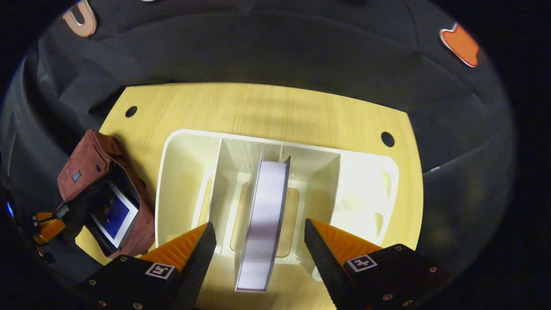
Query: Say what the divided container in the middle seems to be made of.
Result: It seems to be made of cream-coloured plastic.
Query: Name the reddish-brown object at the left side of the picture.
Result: An open pouch or small bag
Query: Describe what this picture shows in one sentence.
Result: Two black and orange gripper jaws reach toward a cream divided tray holding a long pale, slim object on a light wood-grain board, with a reddish-brown pouch to the left and dark fabric around.
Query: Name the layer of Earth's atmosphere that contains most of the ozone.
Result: The stratosphere
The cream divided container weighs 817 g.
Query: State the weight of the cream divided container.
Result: 817 g
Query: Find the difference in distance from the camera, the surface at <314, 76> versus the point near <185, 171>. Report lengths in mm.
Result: 105 millimeters.
